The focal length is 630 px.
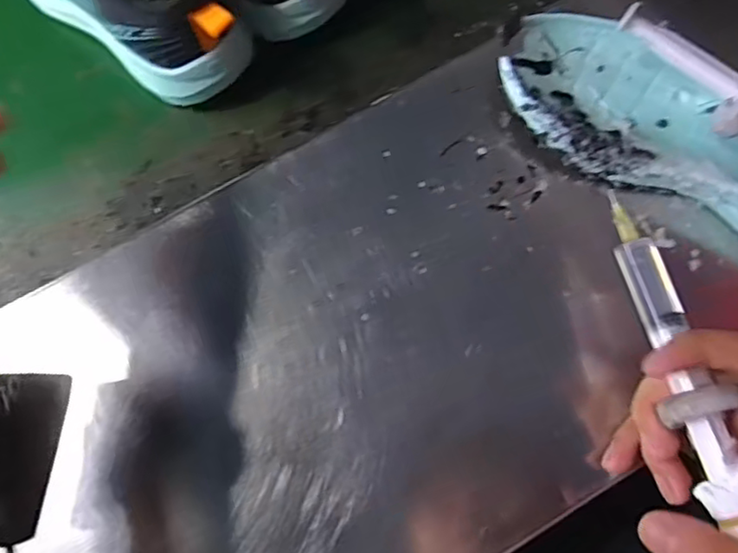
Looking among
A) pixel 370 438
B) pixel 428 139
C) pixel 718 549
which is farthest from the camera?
pixel 428 139

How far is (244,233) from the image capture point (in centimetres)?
34.5

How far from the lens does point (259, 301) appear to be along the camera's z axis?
0.337 metres

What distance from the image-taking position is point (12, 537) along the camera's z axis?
270mm

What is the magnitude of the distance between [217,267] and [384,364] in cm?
10.4

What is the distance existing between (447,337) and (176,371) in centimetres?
14.2

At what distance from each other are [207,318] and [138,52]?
0.544 ft

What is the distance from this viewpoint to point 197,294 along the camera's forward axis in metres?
0.341

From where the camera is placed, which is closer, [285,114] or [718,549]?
[718,549]

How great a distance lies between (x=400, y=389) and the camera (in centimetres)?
32.6

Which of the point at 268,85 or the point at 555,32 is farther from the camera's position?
the point at 268,85

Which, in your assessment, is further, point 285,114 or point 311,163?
point 285,114

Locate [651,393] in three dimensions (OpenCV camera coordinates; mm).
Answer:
(121, 50, 270)

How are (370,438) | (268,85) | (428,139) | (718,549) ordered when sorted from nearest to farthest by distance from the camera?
(718,549) < (370,438) < (428,139) < (268,85)

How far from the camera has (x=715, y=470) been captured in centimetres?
24.7

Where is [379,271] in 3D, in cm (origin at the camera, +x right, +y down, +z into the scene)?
(0.6, -0.3, 33.7)

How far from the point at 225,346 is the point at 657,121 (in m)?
0.258

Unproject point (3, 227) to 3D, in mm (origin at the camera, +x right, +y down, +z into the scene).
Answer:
(-218, -30, 381)

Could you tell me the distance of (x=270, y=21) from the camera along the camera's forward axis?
0.386m

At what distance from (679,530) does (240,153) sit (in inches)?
11.76

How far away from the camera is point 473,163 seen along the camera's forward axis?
35.0 centimetres

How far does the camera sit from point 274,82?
1.295 ft

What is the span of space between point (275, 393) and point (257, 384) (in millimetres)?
11
